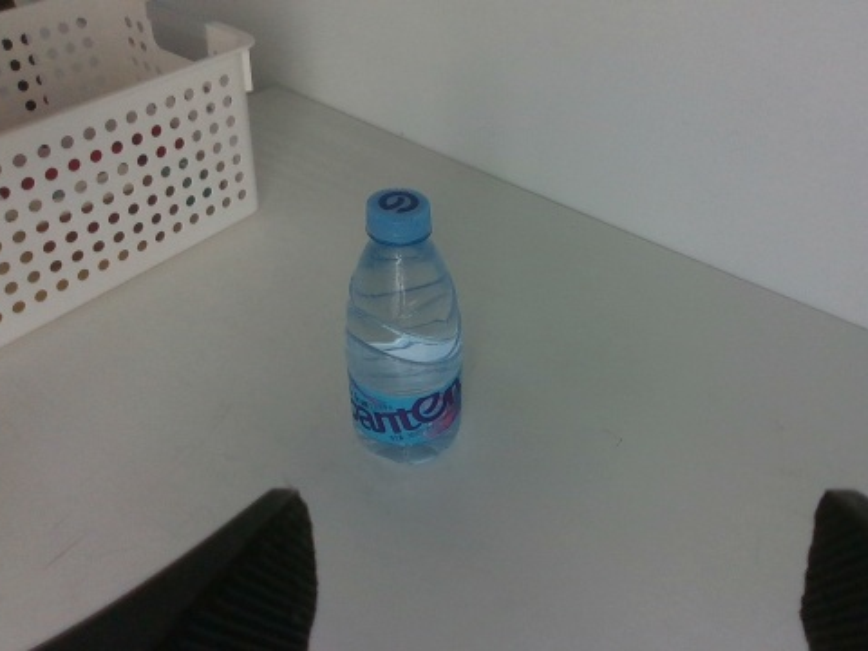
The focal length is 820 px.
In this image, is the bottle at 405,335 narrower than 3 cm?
no
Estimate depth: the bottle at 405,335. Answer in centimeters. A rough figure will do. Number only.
41
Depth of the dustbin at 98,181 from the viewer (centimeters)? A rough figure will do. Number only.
53
